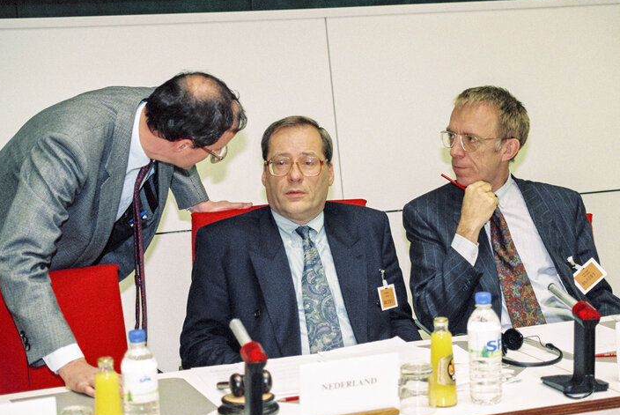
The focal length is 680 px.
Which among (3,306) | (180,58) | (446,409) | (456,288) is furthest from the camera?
(180,58)

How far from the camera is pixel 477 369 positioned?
1.56m

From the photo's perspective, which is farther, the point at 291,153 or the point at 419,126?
the point at 419,126

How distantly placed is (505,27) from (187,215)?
6.49 feet

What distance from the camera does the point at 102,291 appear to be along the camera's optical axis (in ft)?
7.36

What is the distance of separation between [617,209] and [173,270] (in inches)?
96.2

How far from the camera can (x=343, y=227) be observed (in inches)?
99.3

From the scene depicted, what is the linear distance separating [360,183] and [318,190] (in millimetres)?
1125

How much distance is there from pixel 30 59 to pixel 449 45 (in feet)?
6.94

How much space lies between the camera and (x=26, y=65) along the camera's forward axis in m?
3.21

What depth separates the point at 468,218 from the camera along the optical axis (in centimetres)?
256

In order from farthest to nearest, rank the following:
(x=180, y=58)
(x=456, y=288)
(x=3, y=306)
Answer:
(x=180, y=58) → (x=456, y=288) → (x=3, y=306)

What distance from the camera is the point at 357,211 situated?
8.49ft

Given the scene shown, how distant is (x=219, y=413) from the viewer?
1.52 m

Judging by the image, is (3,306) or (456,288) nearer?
(3,306)

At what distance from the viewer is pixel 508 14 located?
369cm

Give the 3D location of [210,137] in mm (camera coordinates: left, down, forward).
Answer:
(326, -230, 2220)

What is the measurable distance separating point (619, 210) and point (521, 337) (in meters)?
2.22

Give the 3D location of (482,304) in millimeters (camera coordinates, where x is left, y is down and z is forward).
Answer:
(-399, 225, 1575)

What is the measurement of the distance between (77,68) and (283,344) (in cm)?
182

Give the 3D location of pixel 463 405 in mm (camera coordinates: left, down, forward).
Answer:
(-345, 445, 1523)

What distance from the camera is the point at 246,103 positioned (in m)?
3.44

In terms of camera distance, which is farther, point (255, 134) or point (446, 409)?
point (255, 134)
